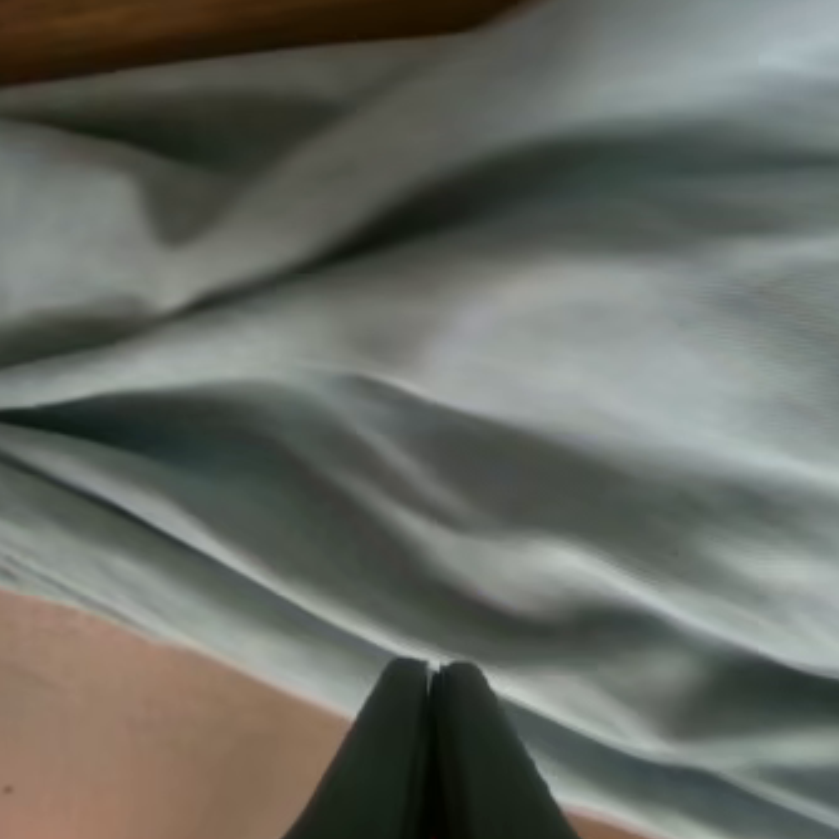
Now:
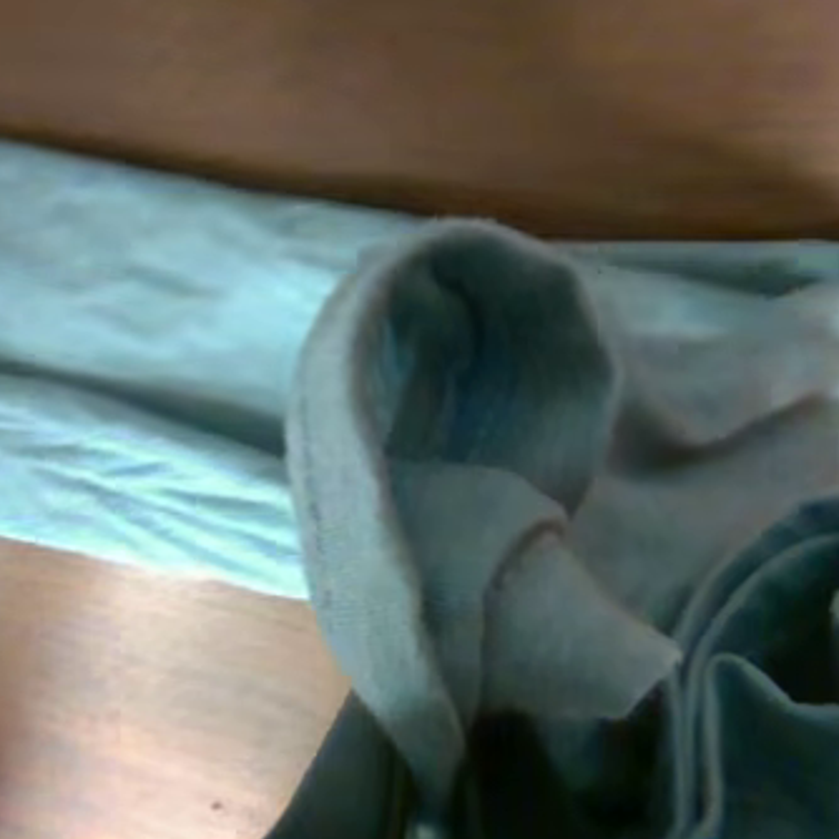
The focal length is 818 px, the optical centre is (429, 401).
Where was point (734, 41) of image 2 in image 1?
out of view
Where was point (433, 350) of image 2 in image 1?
moved
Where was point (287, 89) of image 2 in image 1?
out of view
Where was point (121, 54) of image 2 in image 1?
out of view
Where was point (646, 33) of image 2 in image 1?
out of view
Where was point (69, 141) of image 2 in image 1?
out of view
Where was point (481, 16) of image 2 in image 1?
out of view
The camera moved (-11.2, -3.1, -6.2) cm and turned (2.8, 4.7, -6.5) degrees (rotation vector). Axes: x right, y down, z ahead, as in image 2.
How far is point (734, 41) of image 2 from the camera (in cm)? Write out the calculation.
Match in image 1: out of view, so can't triangulate
Depth ~ 17.1 cm
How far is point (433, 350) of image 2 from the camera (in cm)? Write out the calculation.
Match in image 1: it moved, so can't triangulate
Depth ~ 12.0 cm
